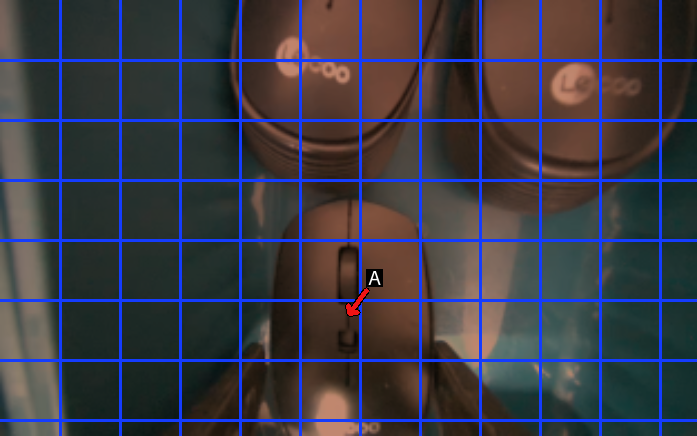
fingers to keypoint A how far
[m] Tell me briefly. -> Around 0.028 m to keypoint A.
